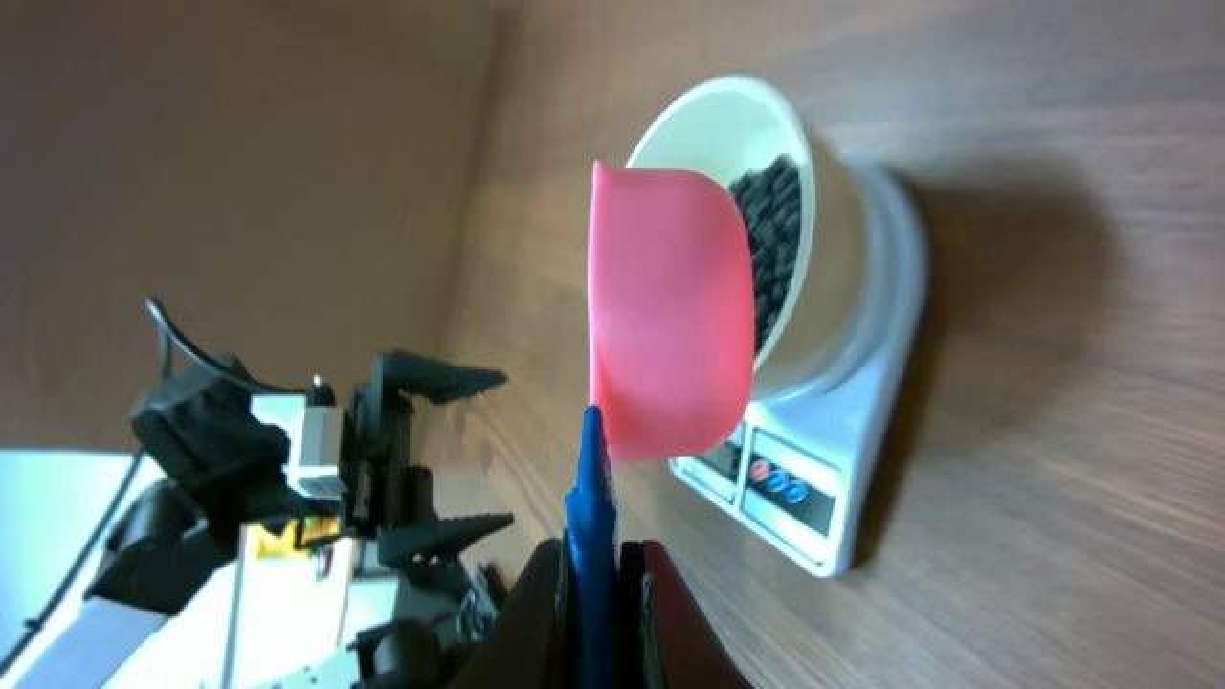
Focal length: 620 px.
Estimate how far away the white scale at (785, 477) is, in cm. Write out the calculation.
Real size ≈ 18.7 cm
Edge pixels: (752, 528), (922, 238)
Size in pixels = sqrt((922 - 752)^2 + (528 - 238)^2) = 336 px
Depth = focal length * real size / size in pixels = 620 * 18.7 / 336 = 34.5 cm
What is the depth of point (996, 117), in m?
0.285
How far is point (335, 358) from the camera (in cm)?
99.7
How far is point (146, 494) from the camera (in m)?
0.408
